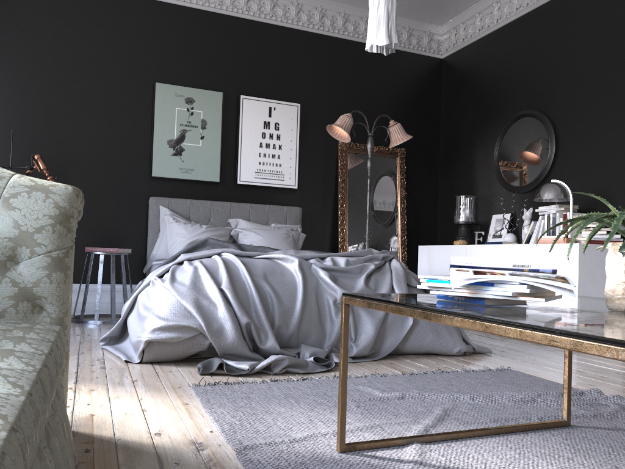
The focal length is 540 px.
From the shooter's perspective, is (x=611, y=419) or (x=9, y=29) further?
(x=9, y=29)

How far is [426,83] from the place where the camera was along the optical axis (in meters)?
7.45

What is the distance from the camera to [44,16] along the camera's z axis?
223 inches

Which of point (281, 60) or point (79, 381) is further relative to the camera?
point (281, 60)

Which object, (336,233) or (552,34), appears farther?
(336,233)

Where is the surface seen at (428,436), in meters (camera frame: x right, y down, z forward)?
(0.44, 0.72, 2.04)

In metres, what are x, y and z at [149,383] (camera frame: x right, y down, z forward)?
(-0.85, 0.72, 2.83)

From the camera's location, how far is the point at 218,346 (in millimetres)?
3272

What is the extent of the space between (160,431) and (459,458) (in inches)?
43.9

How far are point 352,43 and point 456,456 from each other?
613 centimetres

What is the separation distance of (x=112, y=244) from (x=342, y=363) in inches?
182

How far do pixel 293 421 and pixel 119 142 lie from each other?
15.1ft

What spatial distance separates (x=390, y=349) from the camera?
3.79m

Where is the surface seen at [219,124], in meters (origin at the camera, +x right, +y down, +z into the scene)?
(-1.08, -1.40, 6.30)

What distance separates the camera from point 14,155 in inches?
218

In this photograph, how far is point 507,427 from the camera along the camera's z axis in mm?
2179

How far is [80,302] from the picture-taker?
5.74 meters

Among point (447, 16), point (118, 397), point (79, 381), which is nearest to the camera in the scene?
point (118, 397)

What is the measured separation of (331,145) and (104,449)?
549cm

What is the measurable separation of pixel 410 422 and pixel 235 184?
458cm

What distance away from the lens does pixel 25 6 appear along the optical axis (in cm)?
559

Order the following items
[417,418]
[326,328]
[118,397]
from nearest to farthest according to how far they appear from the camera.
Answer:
[417,418] → [118,397] → [326,328]

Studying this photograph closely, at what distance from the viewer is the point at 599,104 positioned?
5.18 metres
